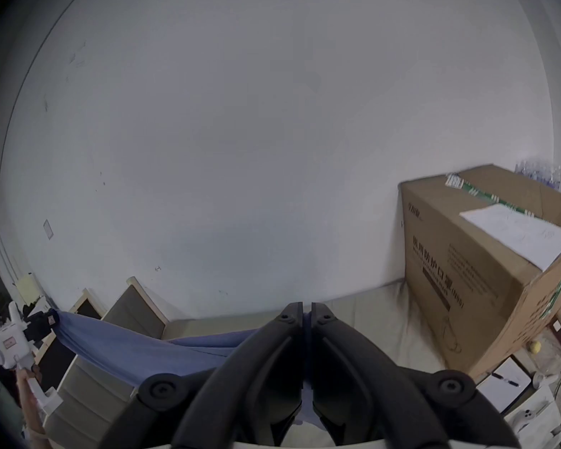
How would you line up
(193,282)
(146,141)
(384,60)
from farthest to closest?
(193,282), (146,141), (384,60)

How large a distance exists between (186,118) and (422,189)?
0.91m

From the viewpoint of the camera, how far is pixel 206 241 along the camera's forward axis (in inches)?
34.66

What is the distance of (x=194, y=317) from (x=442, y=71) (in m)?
1.77

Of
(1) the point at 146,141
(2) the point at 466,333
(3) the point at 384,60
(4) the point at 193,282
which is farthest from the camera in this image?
(4) the point at 193,282

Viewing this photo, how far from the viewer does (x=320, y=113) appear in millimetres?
618

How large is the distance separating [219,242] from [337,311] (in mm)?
618

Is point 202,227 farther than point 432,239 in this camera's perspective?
Yes

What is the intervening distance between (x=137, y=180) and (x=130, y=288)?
0.67 meters

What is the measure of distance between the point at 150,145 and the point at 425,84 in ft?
3.67

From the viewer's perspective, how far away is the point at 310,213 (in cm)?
78.3

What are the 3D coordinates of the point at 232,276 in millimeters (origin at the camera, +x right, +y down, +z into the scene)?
(-237, 251, 952)

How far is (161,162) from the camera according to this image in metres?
0.74

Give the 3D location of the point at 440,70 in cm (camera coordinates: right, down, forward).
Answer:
(58.8, -59.6, 45.5)

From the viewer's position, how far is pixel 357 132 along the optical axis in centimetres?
63.3

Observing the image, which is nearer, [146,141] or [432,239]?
[432,239]

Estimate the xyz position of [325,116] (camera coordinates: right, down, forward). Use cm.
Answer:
(14.6, -37.1, 62.2)

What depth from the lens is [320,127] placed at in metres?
0.64

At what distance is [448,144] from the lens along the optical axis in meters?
0.59

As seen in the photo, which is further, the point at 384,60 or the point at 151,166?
the point at 151,166

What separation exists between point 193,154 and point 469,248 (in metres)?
0.92

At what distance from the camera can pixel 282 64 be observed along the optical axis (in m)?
0.55

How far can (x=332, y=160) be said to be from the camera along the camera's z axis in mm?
688
